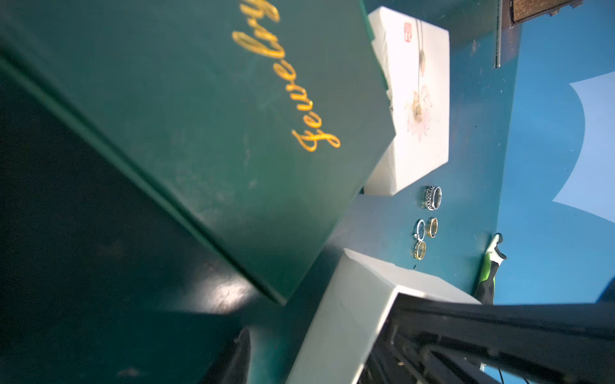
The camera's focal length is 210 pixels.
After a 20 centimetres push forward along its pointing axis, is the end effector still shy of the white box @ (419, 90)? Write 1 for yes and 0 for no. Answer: 0
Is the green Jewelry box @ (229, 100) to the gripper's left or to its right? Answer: left
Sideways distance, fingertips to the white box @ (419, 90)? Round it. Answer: 7 centimetres to the right
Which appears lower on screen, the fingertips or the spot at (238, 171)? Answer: the fingertips
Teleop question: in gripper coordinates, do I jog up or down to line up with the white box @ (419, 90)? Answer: up
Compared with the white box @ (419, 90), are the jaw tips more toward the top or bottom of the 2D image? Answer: bottom
